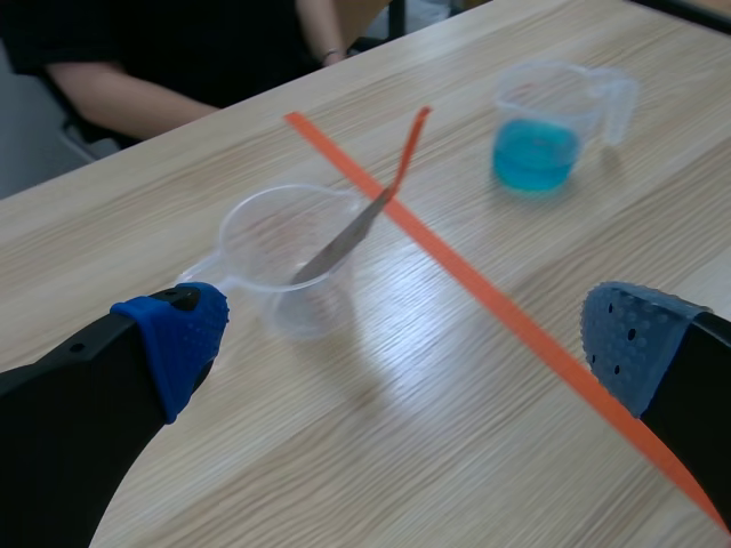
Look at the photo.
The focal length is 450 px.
### To push the blue liquid toward the cup, which side of the blue liquid does my hand go on, right or left, from the camera's view?
right

### If the cup is to end up where the blue liquid is now, must it go left or right in the camera view?
right

